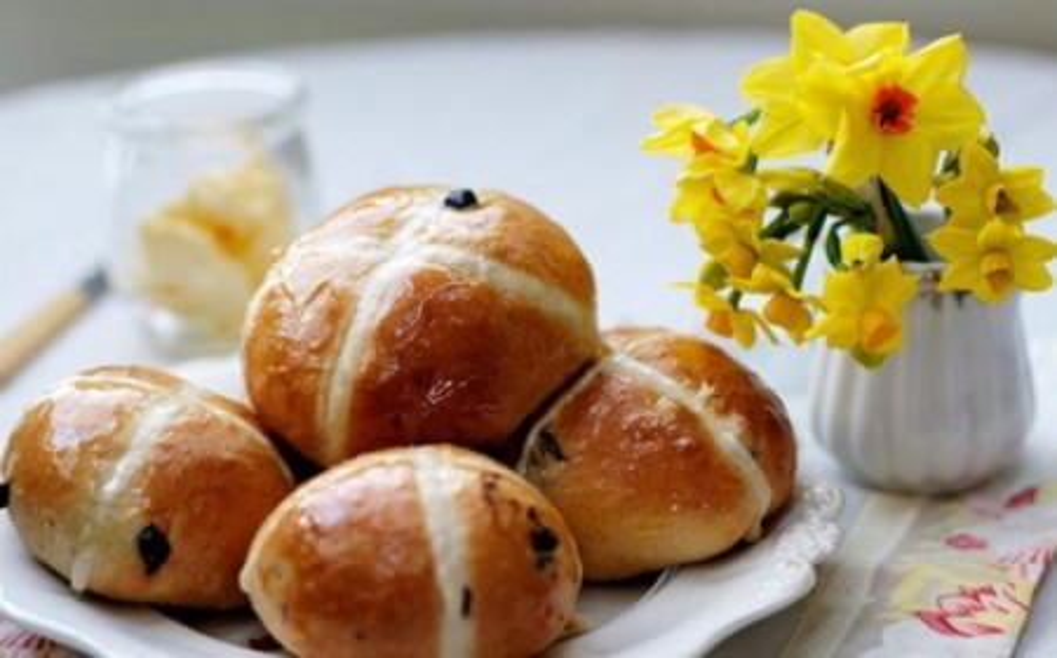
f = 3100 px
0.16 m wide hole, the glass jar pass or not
Yes.
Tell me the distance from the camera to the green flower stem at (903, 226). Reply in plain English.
Its depth is about 0.884 m.
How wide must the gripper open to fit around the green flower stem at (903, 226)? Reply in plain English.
About 0.005 m across.
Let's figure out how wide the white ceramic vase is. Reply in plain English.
0.066 m
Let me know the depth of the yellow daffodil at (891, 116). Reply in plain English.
Approximately 0.837 m.
